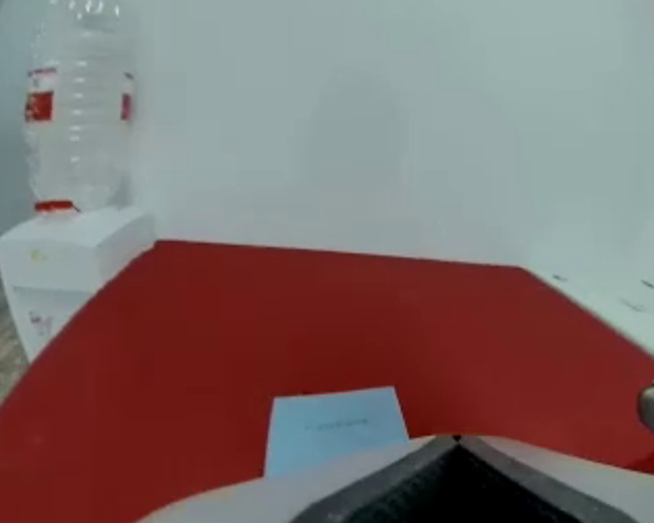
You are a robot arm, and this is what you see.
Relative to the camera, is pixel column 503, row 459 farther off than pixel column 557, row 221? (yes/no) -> No
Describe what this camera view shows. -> A broad red surface stretches out in front of a plain pale wall, with a light blue card or sheet lying near the gripper at the bottom of the view. On the left, a large clear plastic bottle stands upside down on a white stand that looks like a water dispenser. Part of a white surface can be seen on the right.
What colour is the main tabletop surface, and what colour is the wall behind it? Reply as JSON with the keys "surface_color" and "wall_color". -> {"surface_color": "red", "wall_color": "white"}
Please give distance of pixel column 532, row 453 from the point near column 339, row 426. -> 12.4 inches
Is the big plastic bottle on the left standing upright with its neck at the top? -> No, the bottle is upside down, with its neck end resting on the white stand.
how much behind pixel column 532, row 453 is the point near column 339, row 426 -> 11.1 inches
